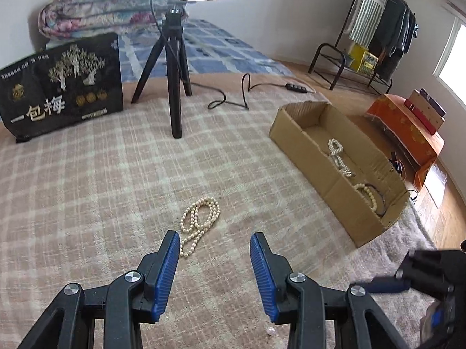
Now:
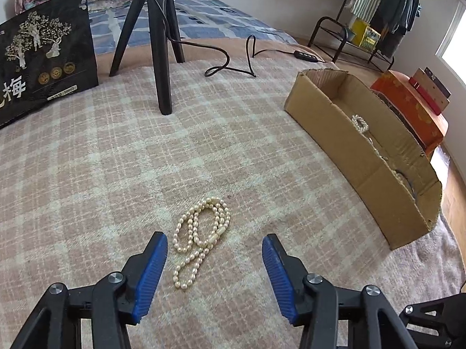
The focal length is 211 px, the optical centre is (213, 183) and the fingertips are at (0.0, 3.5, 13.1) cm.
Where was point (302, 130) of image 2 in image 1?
[282, 153]
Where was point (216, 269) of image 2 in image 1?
[208, 245]
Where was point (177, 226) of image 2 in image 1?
[183, 214]
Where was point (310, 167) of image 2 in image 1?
[284, 180]
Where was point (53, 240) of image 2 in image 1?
[91, 221]
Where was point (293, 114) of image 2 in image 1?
[275, 140]
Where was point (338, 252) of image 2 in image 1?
[303, 242]
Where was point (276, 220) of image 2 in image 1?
[254, 215]
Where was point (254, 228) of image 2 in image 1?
[237, 219]
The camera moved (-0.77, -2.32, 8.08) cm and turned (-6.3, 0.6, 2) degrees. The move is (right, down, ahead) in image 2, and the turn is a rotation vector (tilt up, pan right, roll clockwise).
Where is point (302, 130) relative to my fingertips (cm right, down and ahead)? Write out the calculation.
In image 1: (282, 153)
Lens distortion: too large to triangulate
Depth by eye ≈ 25.7 cm
Right of the camera ≈ 11.9 cm
Down from the camera ≈ -7.1 cm
Offset = (right, down, depth) - fingertips = (11.9, -7.1, 25.7) - (0.0, 3.5, 13.1) = (11.9, -10.6, 12.6) cm
Between the fingers? no
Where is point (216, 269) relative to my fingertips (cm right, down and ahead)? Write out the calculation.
In image 1: (208, 245)
Lens distortion: too large to triangulate
Depth by eye ≈ 15.3 cm
Right of the camera ≈ 0.2 cm
Down from the camera ≈ 6.6 cm
Offset = (right, down, depth) - fingertips = (0.2, 6.6, 15.3) - (0.0, 3.5, 13.1) = (0.2, 3.1, 2.2) cm
Between the fingers? no
